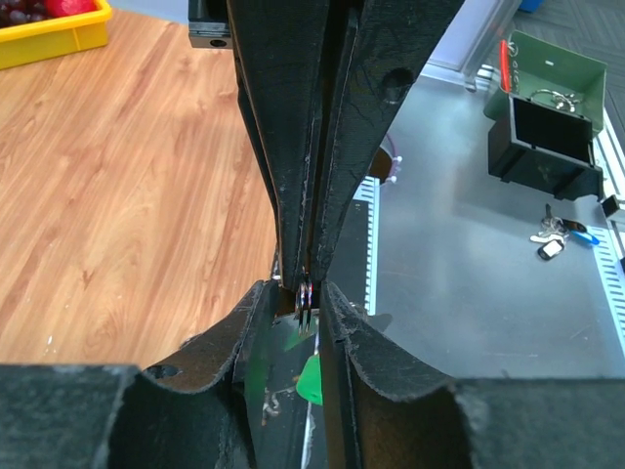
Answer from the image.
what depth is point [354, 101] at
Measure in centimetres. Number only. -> 10.3
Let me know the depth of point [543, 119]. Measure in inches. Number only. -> 27.4
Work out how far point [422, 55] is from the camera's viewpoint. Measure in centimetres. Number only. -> 9.5
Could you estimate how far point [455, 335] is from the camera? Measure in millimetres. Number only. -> 521
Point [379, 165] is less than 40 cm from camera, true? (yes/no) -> No.
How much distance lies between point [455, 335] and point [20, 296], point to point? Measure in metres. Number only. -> 0.499
